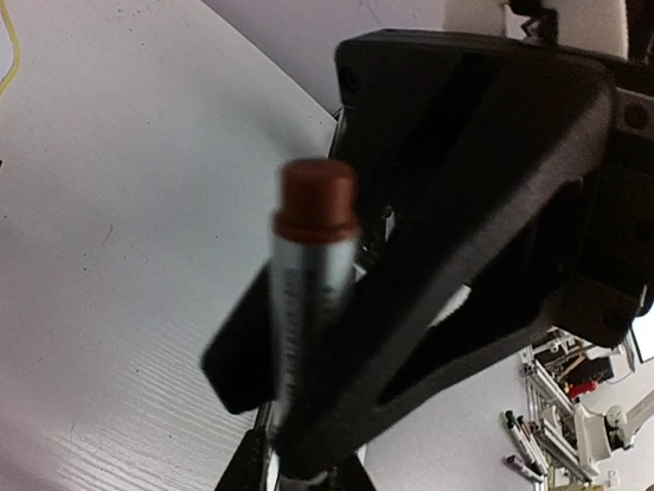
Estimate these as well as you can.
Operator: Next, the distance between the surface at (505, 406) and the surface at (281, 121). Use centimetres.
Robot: 50.5 cm.
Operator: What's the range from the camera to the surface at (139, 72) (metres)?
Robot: 0.315 m.
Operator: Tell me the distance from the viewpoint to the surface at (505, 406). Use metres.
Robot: 0.532 m.
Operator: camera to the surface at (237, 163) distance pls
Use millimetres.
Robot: 361 mm.
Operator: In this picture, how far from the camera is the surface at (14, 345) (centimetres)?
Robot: 16.2 cm.
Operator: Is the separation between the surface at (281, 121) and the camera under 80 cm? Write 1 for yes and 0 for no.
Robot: 1
